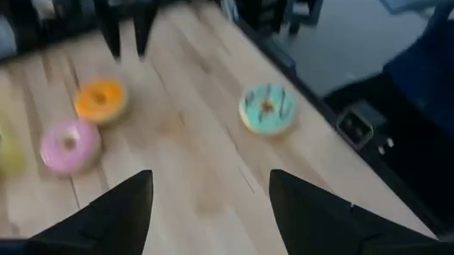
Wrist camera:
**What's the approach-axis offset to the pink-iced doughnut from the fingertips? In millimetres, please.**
268

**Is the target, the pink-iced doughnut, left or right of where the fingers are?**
left

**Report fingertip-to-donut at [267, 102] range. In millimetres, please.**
304

